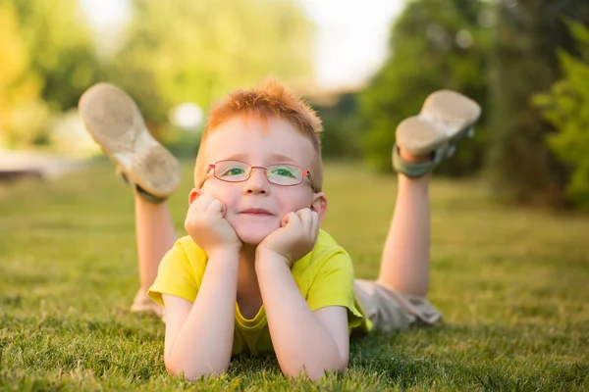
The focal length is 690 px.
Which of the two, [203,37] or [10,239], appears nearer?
[10,239]

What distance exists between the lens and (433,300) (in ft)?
12.0

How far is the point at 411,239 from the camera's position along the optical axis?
9.27 ft

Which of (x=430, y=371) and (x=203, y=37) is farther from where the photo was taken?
(x=203, y=37)

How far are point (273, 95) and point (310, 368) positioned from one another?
850mm

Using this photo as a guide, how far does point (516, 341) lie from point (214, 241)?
1.39 meters

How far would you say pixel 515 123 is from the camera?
8812 mm

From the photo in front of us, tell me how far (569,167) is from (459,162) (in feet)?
28.1

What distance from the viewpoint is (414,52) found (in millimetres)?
17516

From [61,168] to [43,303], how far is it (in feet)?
48.9

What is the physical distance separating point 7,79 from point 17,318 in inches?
781

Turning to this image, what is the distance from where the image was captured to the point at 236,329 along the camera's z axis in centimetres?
219

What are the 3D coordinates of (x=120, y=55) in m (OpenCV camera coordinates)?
(-8.08, -6.53, 31.84)

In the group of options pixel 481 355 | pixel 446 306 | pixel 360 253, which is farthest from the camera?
pixel 360 253

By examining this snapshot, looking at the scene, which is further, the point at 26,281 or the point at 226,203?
the point at 26,281

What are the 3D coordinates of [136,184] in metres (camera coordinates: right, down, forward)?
(-0.64, -0.05, 2.80)

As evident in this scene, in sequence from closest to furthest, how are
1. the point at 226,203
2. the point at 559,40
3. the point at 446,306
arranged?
the point at 226,203
the point at 446,306
the point at 559,40

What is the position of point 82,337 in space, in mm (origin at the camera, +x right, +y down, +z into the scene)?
(-711, 477, 2311)

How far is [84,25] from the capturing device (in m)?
28.2

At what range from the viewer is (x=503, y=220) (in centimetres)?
795

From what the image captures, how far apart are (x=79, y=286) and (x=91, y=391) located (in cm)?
215

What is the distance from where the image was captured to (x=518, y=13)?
340 inches

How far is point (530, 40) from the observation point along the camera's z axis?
850cm
